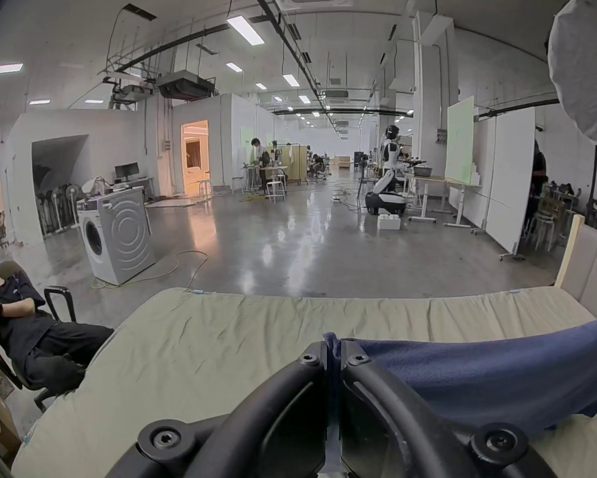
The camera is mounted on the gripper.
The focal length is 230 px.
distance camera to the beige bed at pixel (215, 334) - 2 feet
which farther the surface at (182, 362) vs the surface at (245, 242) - the surface at (245, 242)
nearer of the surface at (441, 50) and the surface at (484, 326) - the surface at (484, 326)
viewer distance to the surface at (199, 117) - 20 feet
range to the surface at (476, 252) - 7 feet
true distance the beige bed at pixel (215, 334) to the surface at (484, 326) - 3 feet
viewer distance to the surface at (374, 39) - 15 feet
